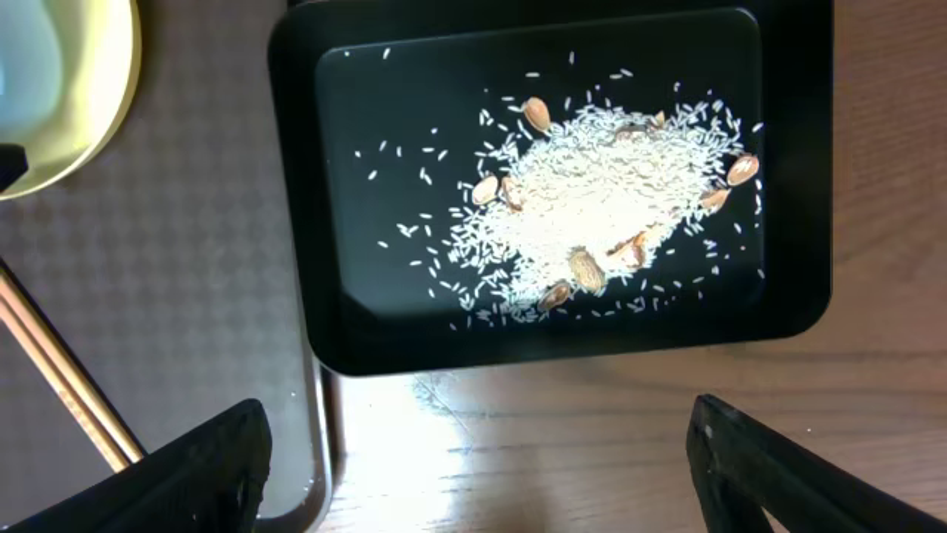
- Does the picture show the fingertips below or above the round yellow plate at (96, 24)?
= Below
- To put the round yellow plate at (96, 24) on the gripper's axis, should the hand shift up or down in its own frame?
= up
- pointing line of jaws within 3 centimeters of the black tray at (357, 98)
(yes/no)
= No
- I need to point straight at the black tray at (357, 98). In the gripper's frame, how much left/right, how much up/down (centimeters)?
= left by 6.4, then up by 4.4
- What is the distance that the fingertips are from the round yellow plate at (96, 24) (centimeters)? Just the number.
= 30.4
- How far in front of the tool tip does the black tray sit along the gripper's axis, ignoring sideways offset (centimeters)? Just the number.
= 21.1
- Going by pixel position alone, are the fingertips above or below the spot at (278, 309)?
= Below
